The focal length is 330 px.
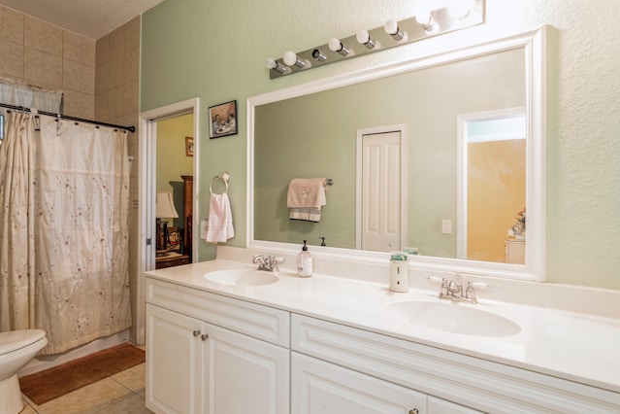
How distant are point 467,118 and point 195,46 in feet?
6.24

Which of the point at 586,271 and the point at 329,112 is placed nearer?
the point at 586,271

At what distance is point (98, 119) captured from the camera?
306cm

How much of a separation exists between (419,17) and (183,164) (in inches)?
121

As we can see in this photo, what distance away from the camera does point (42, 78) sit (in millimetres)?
2750

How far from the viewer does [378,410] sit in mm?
996

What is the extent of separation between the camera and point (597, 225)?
3.70ft

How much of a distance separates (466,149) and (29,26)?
136 inches

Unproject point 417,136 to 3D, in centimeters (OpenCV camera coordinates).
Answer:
(48, -31, 146)

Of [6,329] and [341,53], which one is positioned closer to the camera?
[341,53]

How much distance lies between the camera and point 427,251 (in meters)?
1.44

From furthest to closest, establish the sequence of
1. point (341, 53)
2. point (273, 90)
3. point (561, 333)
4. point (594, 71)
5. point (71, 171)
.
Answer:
point (71, 171) → point (273, 90) → point (341, 53) → point (594, 71) → point (561, 333)

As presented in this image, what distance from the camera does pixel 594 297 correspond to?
109 centimetres

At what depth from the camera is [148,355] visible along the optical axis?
1.76 meters

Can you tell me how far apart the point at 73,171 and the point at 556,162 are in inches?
115

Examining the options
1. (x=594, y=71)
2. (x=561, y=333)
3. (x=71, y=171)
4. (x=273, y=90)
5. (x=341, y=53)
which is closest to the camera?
(x=561, y=333)

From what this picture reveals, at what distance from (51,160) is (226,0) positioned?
1644 mm

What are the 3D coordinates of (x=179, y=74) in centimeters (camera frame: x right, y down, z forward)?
(-96, -98, 242)

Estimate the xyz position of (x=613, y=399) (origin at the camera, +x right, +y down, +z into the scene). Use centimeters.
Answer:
(64, 40, 69)

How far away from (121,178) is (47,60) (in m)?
1.21

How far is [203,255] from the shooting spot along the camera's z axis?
7.50 feet

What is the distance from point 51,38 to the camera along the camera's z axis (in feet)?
9.22
